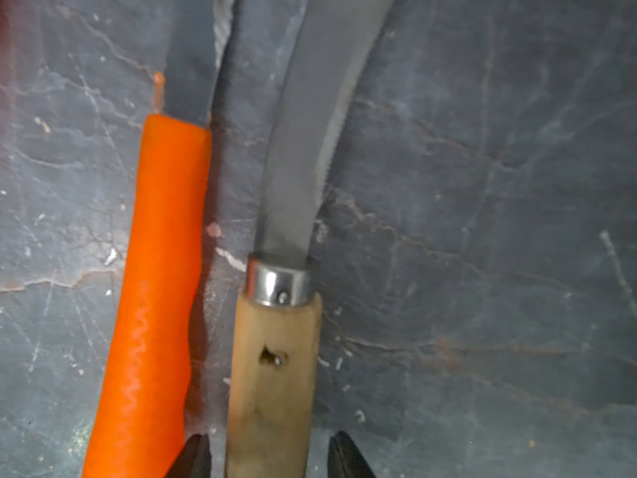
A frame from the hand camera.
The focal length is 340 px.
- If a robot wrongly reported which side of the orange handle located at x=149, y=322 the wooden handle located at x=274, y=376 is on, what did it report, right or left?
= left
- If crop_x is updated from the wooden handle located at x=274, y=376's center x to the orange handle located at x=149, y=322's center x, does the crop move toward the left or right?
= left
